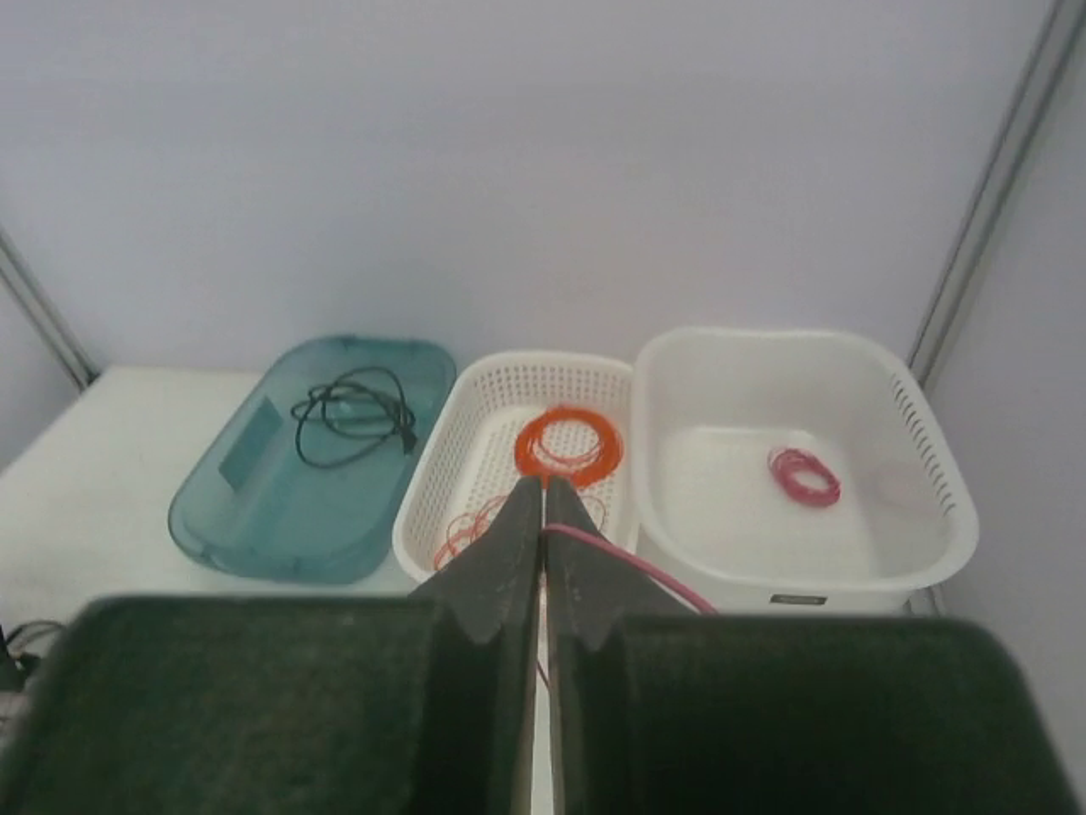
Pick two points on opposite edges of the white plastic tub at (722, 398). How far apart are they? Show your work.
Real span ~ 29.3 cm
Edge pixels: (631, 467), (959, 473)
Apparent span = sqrt((959 - 631)**2 + (473 - 467)**2) = 328 px
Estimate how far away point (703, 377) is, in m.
0.801
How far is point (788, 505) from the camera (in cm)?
75.9
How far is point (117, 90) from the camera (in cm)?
72.0
